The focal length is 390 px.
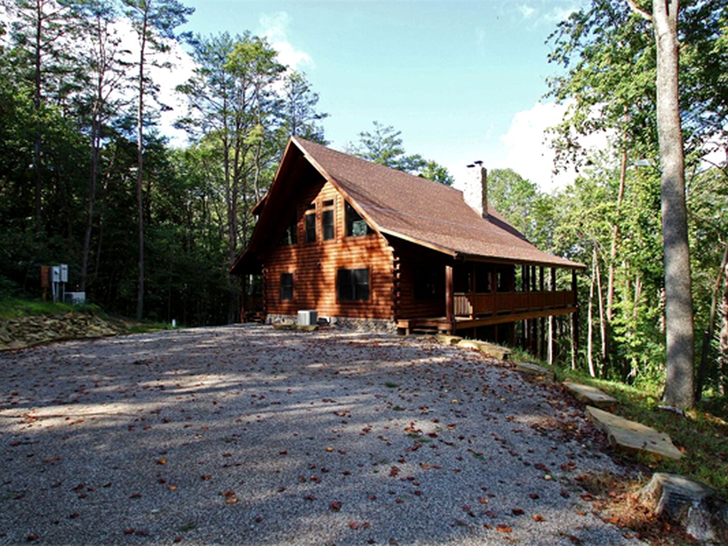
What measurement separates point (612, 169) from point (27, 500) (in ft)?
93.7

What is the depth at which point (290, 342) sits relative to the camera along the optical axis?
1160 cm

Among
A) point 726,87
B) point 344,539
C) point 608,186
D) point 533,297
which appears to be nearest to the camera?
point 344,539

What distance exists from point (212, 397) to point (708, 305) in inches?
874

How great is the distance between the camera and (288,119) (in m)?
28.2

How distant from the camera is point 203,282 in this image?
2788 cm

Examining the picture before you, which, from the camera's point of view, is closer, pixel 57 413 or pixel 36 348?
pixel 57 413

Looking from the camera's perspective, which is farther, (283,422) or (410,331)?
(410,331)

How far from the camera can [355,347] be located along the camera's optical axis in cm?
1080

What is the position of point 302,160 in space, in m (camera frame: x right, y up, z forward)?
(-2.57, 4.65, 15.98)

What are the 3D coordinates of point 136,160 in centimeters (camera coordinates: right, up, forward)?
(-1581, 783, 2644)

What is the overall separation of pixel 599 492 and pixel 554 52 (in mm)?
13771

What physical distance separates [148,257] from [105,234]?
10.4ft

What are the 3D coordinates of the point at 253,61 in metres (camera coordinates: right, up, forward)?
(-7.26, 13.92, 25.27)

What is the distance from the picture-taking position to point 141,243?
2160 centimetres

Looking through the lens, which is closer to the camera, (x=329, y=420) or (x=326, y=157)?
(x=329, y=420)

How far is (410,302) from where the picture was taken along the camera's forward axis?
14.3 metres

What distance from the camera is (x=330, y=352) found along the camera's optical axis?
10.1 meters

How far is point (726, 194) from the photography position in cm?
1724

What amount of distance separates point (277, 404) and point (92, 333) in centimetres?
1131

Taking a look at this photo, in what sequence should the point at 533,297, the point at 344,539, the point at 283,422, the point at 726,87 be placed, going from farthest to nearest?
1. the point at 533,297
2. the point at 726,87
3. the point at 283,422
4. the point at 344,539

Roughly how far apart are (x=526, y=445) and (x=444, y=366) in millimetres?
3711

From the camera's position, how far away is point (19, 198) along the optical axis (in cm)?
2165
